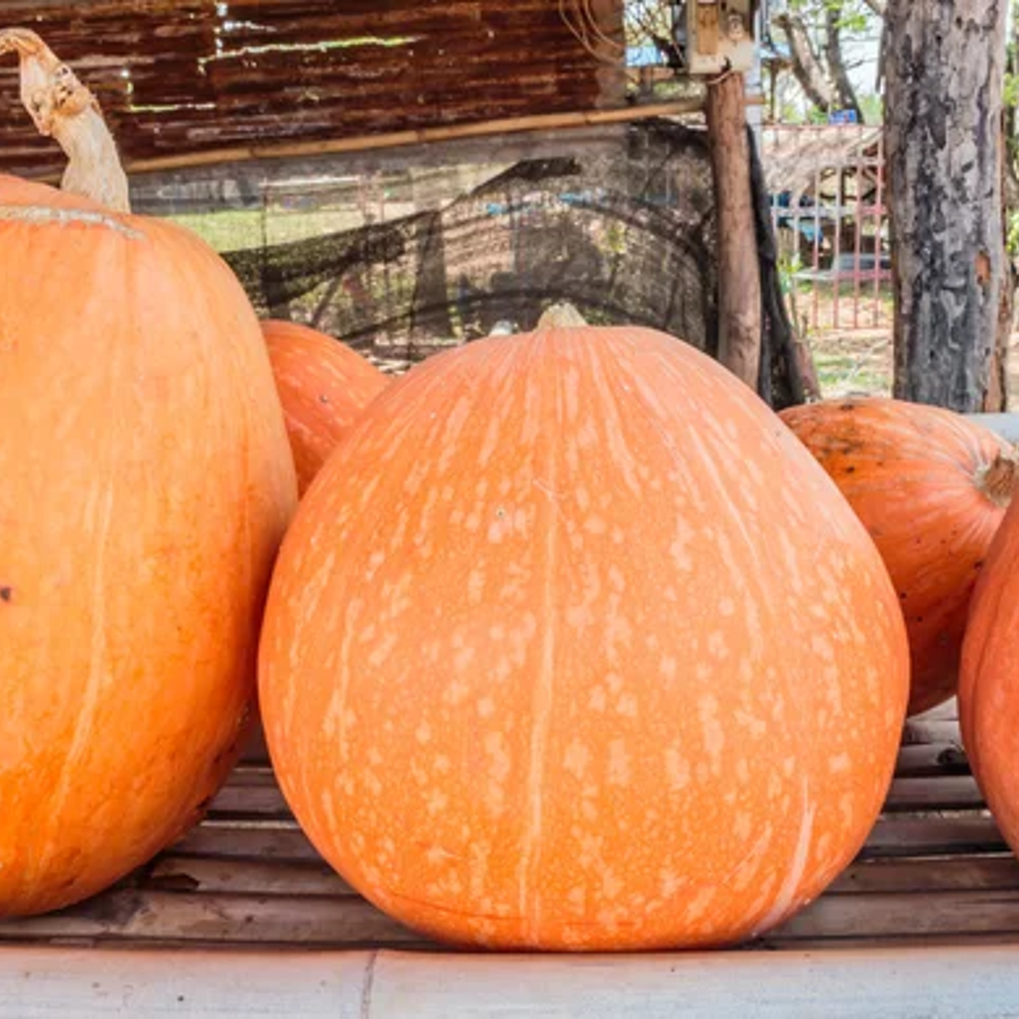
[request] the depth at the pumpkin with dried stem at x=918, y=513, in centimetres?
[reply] Approx. 139.7 cm
